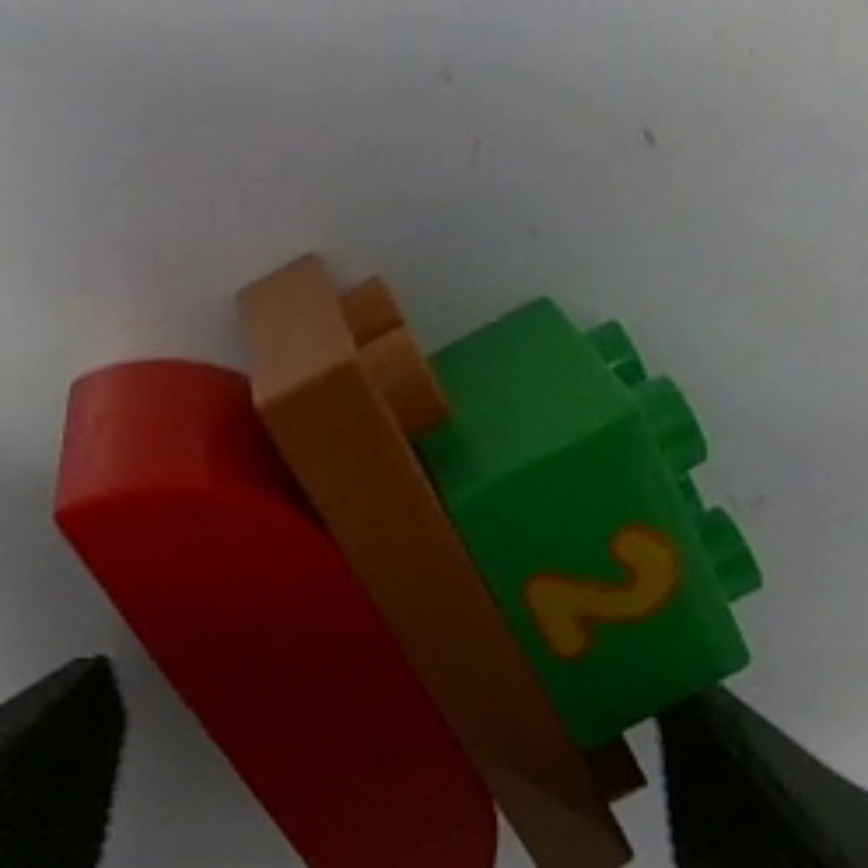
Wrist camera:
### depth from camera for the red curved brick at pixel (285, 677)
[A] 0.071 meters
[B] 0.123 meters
[B]

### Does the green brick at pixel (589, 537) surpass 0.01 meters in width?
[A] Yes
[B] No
[A]

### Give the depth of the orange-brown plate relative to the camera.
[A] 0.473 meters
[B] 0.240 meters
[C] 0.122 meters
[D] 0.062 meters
[C]

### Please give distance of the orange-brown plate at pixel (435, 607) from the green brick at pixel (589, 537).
0.015 meters

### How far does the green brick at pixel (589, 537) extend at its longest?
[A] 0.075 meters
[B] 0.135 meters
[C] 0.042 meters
[C]

